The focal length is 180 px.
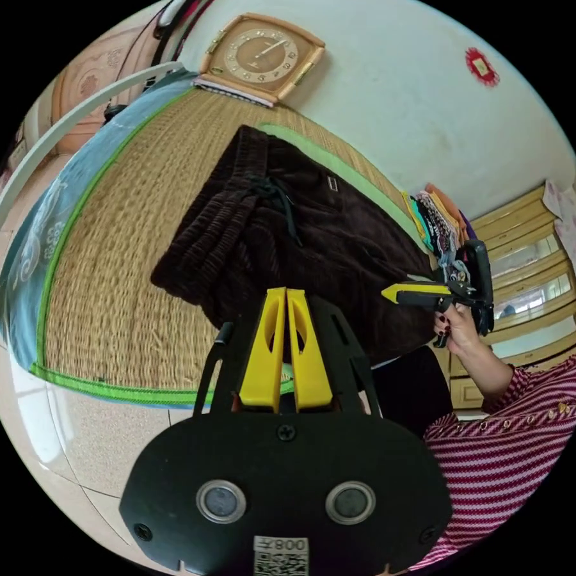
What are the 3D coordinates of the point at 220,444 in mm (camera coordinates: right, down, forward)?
(-21, 47, 40)

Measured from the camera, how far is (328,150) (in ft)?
1.794

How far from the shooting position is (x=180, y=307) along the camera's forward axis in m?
0.181

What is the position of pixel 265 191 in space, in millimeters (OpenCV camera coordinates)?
(-33, -147, 251)

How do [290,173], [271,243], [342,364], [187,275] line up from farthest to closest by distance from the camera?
[290,173] → [271,243] → [187,275] → [342,364]

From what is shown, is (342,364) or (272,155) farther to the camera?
(272,155)

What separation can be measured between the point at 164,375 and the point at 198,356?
43 millimetres

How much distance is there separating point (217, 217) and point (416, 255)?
2.661 ft

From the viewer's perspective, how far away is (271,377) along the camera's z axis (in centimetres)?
6.8

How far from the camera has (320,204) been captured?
0.358m

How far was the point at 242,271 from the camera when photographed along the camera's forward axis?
0.694 ft

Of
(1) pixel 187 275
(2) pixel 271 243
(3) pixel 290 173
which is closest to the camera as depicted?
(1) pixel 187 275

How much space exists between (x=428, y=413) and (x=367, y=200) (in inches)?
26.44

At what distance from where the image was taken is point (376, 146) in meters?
0.704

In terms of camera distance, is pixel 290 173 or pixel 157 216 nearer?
pixel 157 216

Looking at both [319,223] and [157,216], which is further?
[319,223]

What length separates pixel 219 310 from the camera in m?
0.189

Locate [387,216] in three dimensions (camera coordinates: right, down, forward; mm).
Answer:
(377, -276, 598)

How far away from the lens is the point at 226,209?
21.2cm

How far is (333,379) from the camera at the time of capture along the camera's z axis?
67 millimetres

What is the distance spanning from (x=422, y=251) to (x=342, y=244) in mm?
715

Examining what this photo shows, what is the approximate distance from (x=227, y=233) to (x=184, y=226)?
70 mm

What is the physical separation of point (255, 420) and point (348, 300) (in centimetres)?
29.4
